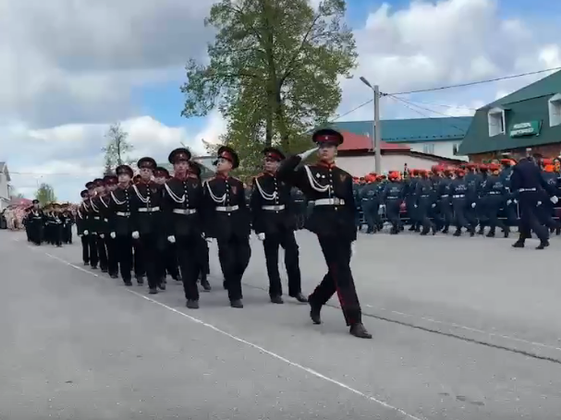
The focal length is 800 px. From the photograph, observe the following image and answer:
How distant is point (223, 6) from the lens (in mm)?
34459

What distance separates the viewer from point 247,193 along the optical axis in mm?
11897

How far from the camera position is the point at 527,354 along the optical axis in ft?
22.9

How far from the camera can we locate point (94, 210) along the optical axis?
1648cm

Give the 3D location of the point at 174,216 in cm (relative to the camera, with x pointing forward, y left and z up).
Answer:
(1049, 140, -9)

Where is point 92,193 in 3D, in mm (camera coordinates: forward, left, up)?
(17576, 4158, 369)

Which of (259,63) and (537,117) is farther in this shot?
(259,63)

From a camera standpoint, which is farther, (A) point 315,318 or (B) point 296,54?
(B) point 296,54

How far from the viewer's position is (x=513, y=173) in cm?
1442

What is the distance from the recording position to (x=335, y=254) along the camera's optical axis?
7.86 meters

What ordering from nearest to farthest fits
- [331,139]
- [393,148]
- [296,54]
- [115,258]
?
[331,139], [115,258], [296,54], [393,148]

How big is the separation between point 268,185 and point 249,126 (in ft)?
82.7

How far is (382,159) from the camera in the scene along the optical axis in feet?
153

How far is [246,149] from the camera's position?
3434cm

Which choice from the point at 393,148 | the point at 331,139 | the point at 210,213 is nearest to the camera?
the point at 331,139

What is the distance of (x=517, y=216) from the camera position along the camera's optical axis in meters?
18.9

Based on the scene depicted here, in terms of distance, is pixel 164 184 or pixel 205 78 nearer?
pixel 164 184

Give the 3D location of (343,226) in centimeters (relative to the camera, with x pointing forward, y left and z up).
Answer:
(780, -61, -16)

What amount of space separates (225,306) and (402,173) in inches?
670

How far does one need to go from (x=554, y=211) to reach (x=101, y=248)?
977cm

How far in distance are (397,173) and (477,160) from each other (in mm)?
20903

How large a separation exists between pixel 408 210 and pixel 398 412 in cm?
1856

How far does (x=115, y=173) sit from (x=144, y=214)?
3.56 meters
